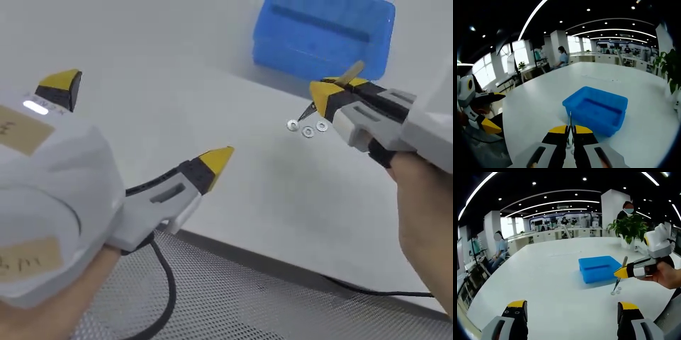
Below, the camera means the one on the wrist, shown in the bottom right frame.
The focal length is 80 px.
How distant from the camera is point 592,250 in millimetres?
619

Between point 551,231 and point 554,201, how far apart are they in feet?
8.502

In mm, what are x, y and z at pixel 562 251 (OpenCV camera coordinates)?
(-56, -40, 668)

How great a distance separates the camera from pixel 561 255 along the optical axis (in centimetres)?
58.2

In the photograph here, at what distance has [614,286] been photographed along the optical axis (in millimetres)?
262

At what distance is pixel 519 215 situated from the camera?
4486mm

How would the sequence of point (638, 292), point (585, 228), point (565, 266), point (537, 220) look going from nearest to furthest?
point (638, 292) → point (565, 266) → point (585, 228) → point (537, 220)

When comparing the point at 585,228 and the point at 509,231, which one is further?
the point at 509,231

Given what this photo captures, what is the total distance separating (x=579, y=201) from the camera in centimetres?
377.8

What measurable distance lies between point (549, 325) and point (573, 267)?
300 millimetres

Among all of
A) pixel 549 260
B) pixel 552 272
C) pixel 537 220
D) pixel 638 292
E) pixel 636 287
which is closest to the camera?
pixel 638 292

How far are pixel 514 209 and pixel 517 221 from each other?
1.135 m

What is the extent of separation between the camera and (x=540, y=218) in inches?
190.69

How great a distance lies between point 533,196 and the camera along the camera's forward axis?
2708 mm

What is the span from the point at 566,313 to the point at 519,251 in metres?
0.865

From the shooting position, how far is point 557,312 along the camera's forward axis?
0.627 ft

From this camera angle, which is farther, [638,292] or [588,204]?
[588,204]

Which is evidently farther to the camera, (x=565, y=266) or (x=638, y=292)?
(x=565, y=266)

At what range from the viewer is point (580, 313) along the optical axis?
183 mm

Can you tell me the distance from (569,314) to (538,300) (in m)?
0.116

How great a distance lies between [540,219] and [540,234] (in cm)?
296.1

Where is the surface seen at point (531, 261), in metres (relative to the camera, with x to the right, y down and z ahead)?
(-0.265, 0.034, 0.535)

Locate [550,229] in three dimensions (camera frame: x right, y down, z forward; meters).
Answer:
(-1.206, -1.707, 4.953)
